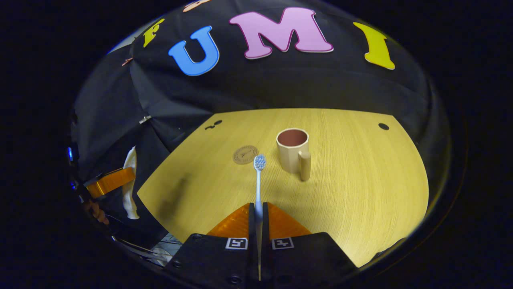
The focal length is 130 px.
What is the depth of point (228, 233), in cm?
7.4
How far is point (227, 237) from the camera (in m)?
0.065
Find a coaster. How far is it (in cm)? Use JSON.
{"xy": [245, 154], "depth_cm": 42.6}
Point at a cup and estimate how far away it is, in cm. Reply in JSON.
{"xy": [291, 150], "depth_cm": 26.5}
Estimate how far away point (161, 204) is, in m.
0.321
